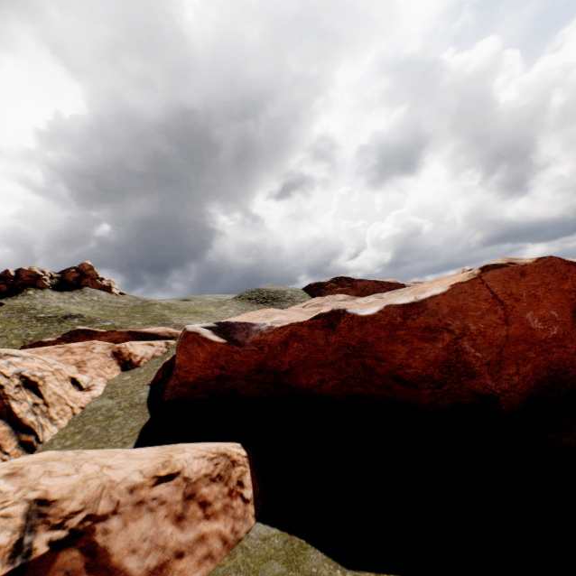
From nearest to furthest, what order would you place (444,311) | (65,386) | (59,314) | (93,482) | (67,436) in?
(93,482) < (444,311) < (67,436) < (65,386) < (59,314)

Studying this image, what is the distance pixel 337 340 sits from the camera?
1788cm

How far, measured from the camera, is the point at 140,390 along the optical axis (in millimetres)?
23656

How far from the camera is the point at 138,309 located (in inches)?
2234

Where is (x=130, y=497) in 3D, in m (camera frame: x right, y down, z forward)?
(-5.50, 7.35, 10.07)

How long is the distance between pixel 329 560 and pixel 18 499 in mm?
10186

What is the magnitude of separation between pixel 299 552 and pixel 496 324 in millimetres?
14300

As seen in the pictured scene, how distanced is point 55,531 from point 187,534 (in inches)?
154

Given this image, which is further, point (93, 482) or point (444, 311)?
point (444, 311)

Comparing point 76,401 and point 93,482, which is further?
point 76,401

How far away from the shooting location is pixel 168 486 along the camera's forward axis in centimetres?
1081

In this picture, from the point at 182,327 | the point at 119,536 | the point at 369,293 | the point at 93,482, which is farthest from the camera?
the point at 369,293

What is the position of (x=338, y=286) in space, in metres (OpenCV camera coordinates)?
(11.48, -0.14, 66.00)

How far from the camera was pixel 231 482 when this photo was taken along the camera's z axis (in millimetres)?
11840

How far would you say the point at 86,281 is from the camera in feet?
221

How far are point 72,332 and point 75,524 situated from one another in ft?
105

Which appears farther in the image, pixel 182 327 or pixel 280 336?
pixel 182 327

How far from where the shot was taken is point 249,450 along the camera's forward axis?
1378 centimetres

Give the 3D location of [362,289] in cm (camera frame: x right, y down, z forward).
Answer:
(1631, 46, 6315)

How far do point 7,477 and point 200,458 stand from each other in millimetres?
6562

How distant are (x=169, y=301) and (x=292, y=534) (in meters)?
62.7

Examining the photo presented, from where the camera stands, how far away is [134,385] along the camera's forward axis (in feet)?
81.6

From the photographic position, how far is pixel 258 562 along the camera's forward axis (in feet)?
31.6
